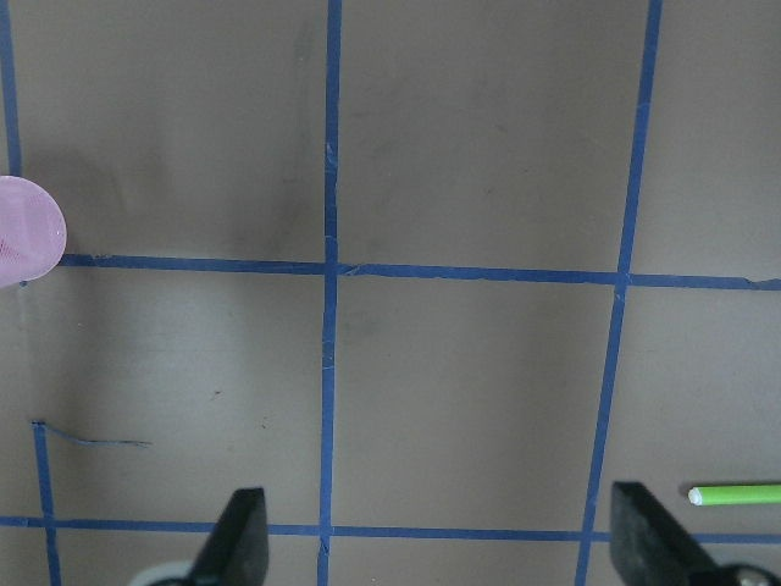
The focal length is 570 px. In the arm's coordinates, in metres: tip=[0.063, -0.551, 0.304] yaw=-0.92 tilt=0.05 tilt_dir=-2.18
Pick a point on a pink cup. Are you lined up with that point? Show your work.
Pink cup: pixel (31, 216)
Where the gripper would land: (402, 304)
Offset right in the picture ≈ -0.268 m
Offset up in the picture ≈ 0.079 m
Picture right, in the arm's axes = (cos(yaw), sin(yaw)) = (cos(-0.92), sin(-0.92)) = (0.606, -0.796)
Picture up, in the arm's axes = (-sin(yaw), cos(yaw)) = (0.796, 0.606)
Move = offset right × picture right + offset up × picture up = -0.268 × (0.606, -0.796) + 0.079 × (0.796, 0.606) = (-0.100, 0.261) m
New position = tip + move = (0.063, -0.551) + (-0.100, 0.261) = (-0.037, -0.290) m
Distance to move = √((-0.100)² + 0.261²) = 0.280 m
Lined up (within 0.02 m)? 0.280 ≥ 0.02, so no
